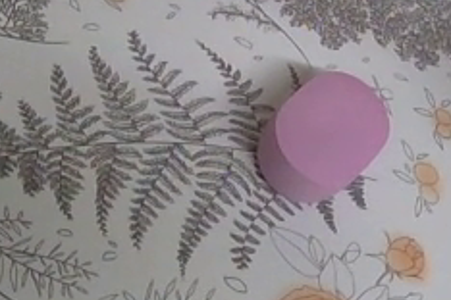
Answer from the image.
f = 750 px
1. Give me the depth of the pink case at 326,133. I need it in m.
about 0.292 meters
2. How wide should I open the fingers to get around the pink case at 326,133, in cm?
about 3.9 centimeters
